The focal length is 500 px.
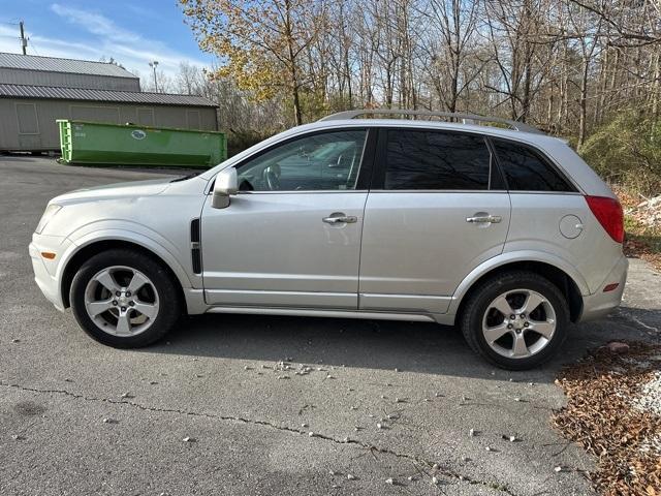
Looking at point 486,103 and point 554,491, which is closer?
point 554,491

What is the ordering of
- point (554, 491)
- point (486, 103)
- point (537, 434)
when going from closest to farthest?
point (554, 491), point (537, 434), point (486, 103)

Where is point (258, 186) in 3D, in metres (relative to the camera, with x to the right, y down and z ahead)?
(-0.55, -0.47, 3.79)

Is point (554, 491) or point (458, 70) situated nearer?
point (554, 491)

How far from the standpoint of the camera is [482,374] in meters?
3.68

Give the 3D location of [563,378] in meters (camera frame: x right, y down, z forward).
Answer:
(1.68, 0.94, 3.60)

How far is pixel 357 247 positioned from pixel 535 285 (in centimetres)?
131

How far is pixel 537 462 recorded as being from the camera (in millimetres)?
2689

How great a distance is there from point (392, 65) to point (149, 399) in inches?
812

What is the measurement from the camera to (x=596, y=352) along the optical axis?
13.3 feet

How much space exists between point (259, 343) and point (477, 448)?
194 centimetres

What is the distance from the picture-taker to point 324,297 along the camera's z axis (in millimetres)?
3775

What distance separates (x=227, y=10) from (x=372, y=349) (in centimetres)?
1718

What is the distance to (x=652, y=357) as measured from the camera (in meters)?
3.90

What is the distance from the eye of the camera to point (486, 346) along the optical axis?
3.71 metres

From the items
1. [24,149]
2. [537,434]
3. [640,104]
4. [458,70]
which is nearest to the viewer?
[537,434]

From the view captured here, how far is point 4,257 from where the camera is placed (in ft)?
20.9

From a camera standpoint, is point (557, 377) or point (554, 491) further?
point (557, 377)

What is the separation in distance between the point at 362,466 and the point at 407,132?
7.76ft

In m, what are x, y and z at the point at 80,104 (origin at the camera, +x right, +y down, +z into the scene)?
(-13.48, -7.70, 26.86)

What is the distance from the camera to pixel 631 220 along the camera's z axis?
959 centimetres

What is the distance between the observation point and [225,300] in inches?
152

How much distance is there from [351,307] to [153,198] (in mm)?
1726
